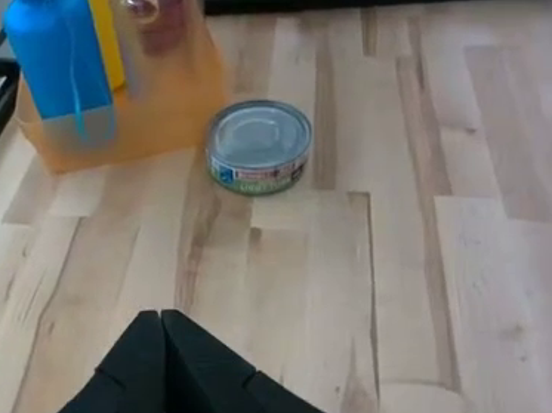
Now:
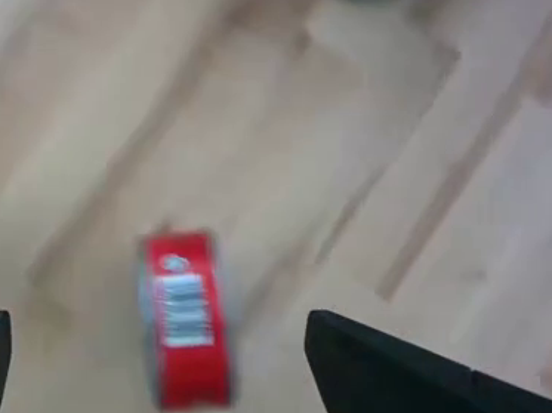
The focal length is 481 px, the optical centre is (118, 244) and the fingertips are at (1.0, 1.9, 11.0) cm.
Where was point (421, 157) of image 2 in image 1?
[394, 266]
